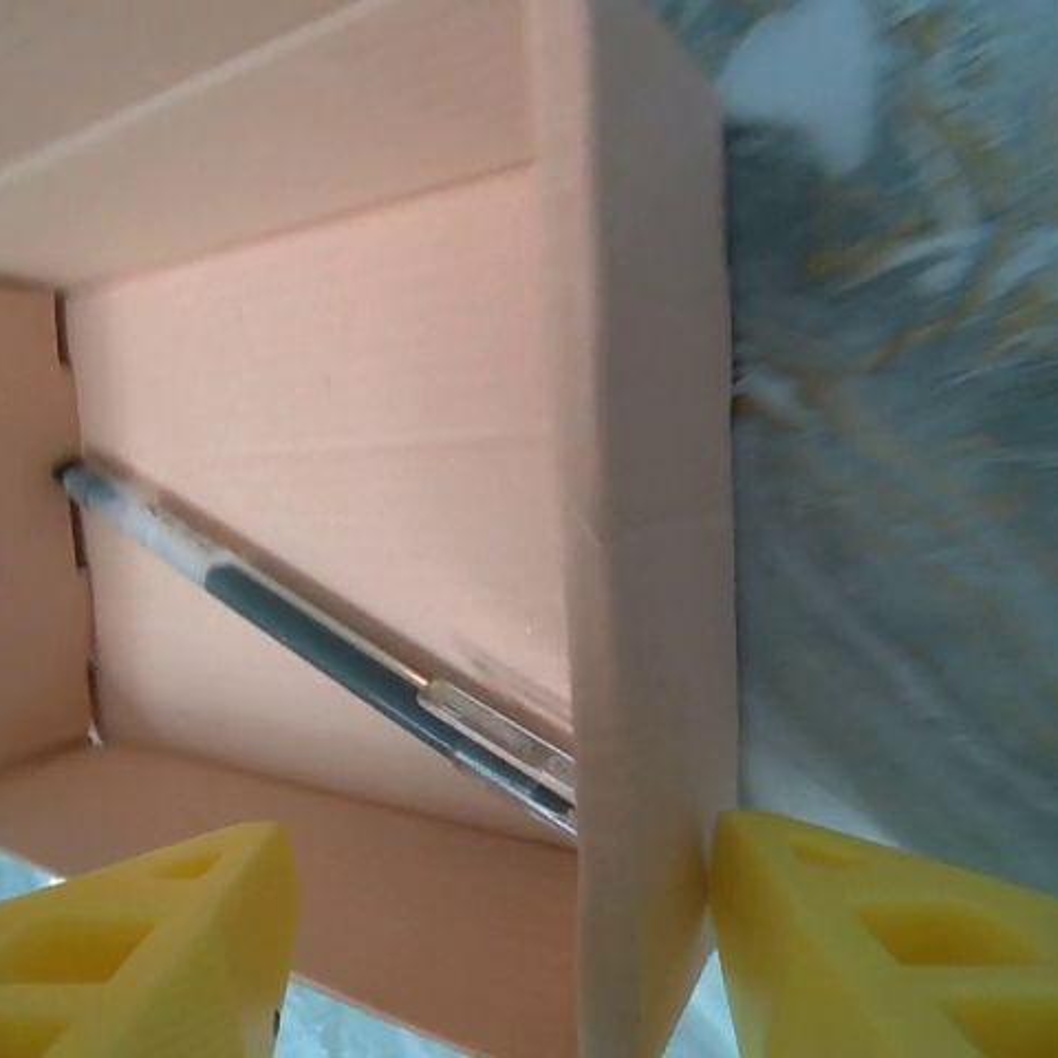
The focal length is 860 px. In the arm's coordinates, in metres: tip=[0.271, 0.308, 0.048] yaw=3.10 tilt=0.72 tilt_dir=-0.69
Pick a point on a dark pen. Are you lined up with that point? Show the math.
Dark pen: at (316, 649)
Where the gripper would land if lowered straight down: (636, 773)
Gap right in the picture ≈ -0.058 m
Gap up in the picture ≈ 0.014 m
Picture right, in the arm's axes = (cos(yaw), sin(yaw)) = (cos(3.10), sin(3.10)) = (-0.999, 0.042)
Picture up, in the arm's axes = (-sin(yaw), cos(yaw)) = (-0.042, -0.999)
Move = gap right × picture right + gap up × picture up = -0.058 × (-0.999, 0.042) + 0.014 × (-0.042, -0.999) = (0.057, -0.016) m
Goal = tip + move = (0.271, 0.308) + (0.057, -0.016) = (0.328, 0.292) m
Distance to move = √(0.057² + (-0.016)²) = 0.059 m
Lined up (within 0.02 m)? 0.059 ≥ 0.02, so no
